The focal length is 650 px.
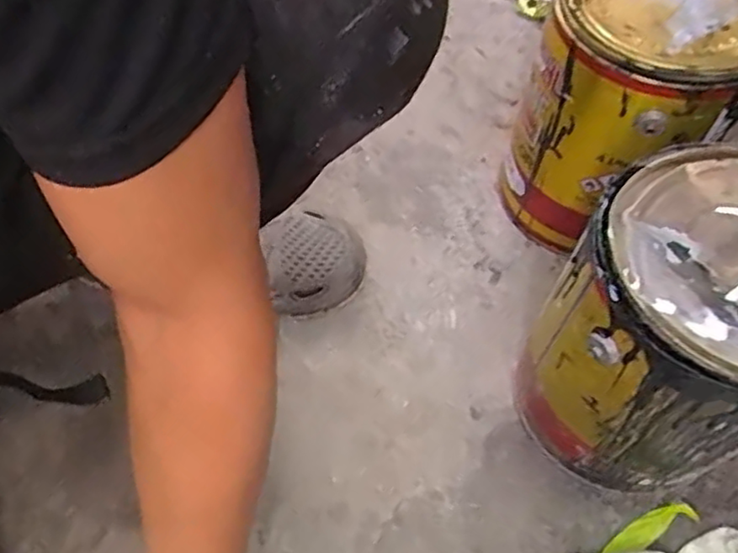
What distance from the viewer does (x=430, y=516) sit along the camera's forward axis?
1.575 feet

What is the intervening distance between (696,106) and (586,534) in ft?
0.98

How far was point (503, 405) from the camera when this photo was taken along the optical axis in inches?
20.72

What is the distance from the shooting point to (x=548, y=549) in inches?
18.49

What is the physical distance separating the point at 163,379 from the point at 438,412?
0.30 m

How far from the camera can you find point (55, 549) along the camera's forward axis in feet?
1.55

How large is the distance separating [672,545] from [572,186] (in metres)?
0.28

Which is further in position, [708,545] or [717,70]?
[708,545]

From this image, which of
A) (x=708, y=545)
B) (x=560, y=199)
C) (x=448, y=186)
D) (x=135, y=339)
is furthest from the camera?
(x=448, y=186)

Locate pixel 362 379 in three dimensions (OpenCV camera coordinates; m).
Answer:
(-0.006, 0.086, 0.538)

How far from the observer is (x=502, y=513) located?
1.587 ft

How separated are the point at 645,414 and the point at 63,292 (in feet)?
1.56

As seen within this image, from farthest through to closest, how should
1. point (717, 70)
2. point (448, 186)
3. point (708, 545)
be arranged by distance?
point (448, 186) → point (708, 545) → point (717, 70)

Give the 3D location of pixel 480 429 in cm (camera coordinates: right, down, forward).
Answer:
(8.7, 12.3, 52.2)

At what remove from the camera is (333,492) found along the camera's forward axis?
48.8 cm

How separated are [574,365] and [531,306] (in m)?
0.16

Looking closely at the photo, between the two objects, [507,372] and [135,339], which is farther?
[507,372]

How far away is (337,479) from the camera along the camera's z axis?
0.49 m

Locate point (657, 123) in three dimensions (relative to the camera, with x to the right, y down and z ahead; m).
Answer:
(0.187, -0.099, 0.449)

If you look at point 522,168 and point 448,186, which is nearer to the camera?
point 522,168

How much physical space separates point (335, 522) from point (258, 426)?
22.8 centimetres

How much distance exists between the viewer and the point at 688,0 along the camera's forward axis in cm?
47.7

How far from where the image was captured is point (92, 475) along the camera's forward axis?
504 mm
